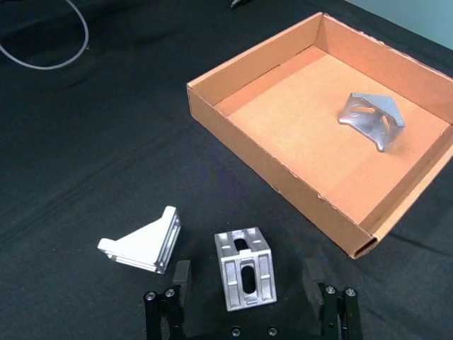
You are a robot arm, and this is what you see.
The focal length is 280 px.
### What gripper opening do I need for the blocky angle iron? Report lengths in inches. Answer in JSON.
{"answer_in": 1.4}

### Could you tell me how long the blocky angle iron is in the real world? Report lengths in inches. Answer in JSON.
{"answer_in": 2.1}

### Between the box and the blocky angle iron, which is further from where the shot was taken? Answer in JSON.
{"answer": "box"}

